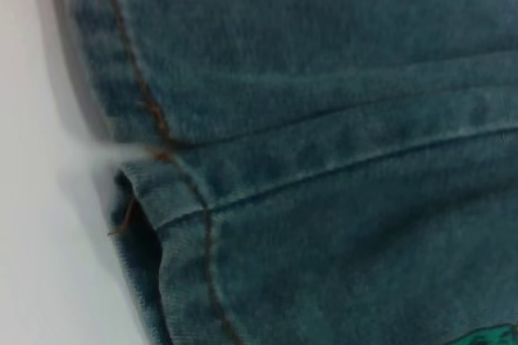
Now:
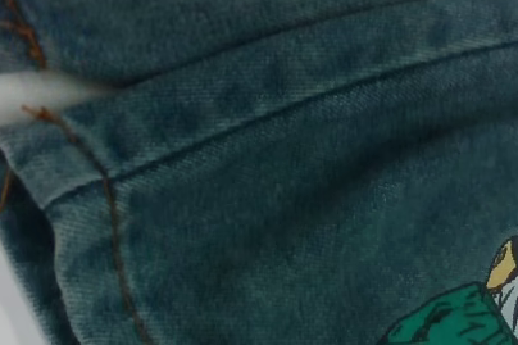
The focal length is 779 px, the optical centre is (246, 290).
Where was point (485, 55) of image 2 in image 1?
[516, 134]
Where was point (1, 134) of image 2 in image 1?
[131, 168]
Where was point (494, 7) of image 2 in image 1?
out of view
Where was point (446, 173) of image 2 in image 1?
[482, 229]
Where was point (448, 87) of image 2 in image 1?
[484, 158]
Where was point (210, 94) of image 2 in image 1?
[291, 150]
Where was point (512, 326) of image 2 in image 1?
out of view
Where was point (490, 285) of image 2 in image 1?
out of view
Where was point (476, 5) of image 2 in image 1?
[508, 94]
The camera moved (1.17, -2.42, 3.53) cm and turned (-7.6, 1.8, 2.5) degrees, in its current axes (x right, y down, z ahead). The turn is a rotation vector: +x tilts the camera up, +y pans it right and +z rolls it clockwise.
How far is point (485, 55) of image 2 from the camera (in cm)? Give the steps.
In image 1: (516, 134)
Lens distortion: small
With the camera's turn undone = (516, 134) rotated by (7.6, -1.8, -2.5) degrees = (489, 14)
Shift in y = 14 - 55 = -41 px
Pixels from centre = 14 - 290 = -276 px
Depth = (focal length * move down - pixels from centre * move ahead) / shift = (779 * (-2.42) - (-276) * 3.53) / (-41) = (-1885.18 - (-974.28)) / (-41) = -910.9 / (-41) = 22.2 cm
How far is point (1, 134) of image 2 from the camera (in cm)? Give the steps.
In image 1: (131, 168)
Lens distortion: small
With the camera's turn undone = (131, 168) rotated by (7.6, -1.8, -2.5) degrees = (94, 64)
Shift in x = 94 - 1 = 93 px
Pixels from centre = 94 - 246 = -152 px
Depth = (focal length * move right - pixels from centre * move ahead) / shift = (779 * 1.17 - (-152) * 3.53) / 93 = (911.43 - (-536.56)) / 93 = 1447.99 / 93 = 15.6 cm
